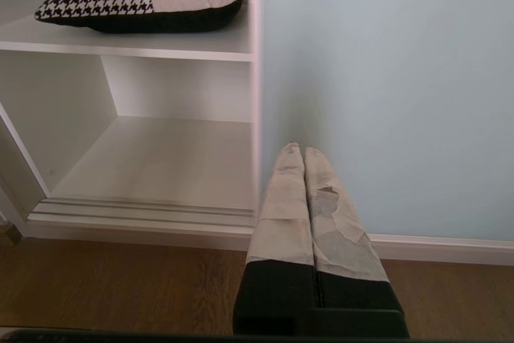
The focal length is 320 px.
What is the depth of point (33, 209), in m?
0.90
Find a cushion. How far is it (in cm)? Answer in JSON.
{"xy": [108, 13], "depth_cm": 63.2}
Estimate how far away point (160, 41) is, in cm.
66.4
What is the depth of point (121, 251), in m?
0.86
